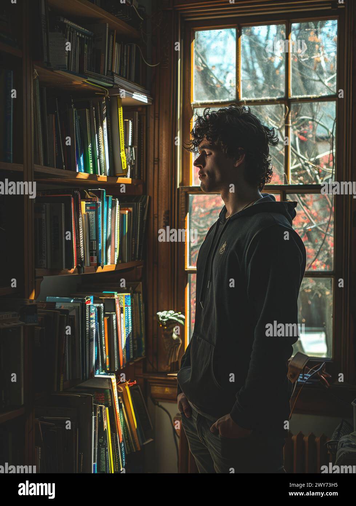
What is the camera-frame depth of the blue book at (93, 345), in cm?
202.1
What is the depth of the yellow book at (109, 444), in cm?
212.9
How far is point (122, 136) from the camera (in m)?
2.24
